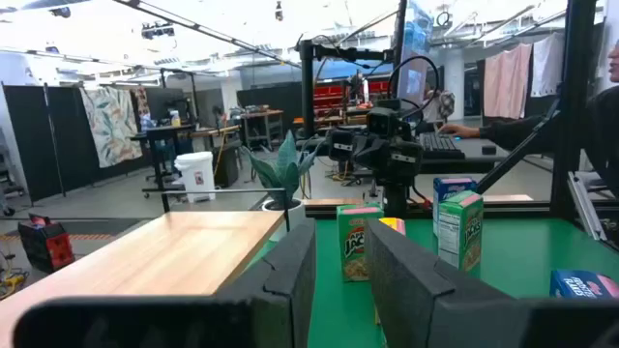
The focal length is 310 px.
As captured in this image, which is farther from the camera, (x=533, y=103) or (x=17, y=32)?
(x=17, y=32)

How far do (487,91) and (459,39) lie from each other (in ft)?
2.97

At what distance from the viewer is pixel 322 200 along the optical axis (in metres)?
0.95

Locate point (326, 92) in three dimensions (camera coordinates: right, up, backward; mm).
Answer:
(224, 1352, -4989)

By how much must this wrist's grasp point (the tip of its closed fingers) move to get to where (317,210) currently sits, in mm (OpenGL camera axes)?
(5, -72, -762)

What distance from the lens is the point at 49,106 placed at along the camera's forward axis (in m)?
4.71

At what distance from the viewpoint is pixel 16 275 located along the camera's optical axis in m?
2.53

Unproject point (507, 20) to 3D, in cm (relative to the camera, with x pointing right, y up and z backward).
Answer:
(276.4, 222.0, -439.6)

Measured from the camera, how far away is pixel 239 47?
5349mm

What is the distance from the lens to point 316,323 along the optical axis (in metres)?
0.43

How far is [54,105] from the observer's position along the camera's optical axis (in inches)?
187.72

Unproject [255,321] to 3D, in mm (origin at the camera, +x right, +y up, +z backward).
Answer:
(-7, -17, -36)

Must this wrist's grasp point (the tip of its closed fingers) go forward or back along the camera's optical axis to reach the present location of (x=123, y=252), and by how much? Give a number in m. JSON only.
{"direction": "forward", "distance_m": 0.253}

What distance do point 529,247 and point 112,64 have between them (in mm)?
6396

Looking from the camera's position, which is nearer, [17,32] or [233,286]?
[233,286]

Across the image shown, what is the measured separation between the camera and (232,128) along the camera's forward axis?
17.112 ft

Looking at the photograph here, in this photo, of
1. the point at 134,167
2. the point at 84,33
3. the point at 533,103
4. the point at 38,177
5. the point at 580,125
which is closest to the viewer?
the point at 580,125

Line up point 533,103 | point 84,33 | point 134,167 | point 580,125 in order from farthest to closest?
point 134,167 → point 84,33 → point 533,103 → point 580,125

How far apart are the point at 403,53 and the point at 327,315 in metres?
1.01

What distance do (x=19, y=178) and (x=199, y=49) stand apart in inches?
129.51

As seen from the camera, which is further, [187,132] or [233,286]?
[187,132]

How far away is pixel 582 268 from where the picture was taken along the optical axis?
0.50 meters

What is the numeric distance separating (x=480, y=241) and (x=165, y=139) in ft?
15.89

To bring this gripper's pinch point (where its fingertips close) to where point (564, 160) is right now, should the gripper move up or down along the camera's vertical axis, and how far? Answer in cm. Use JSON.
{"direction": "up", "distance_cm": 5.5}

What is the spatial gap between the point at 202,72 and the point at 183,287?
5.83 metres

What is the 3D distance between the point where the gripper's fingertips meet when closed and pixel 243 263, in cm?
23.9

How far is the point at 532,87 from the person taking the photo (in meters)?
4.02
